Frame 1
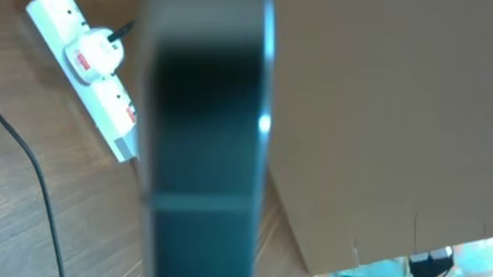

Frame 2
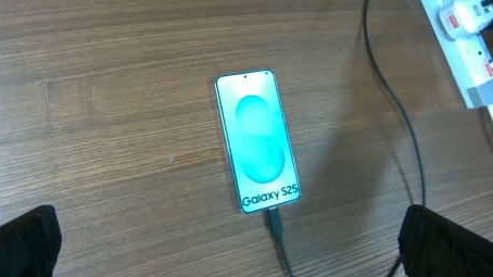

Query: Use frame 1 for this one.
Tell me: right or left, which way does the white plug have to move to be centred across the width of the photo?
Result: Right
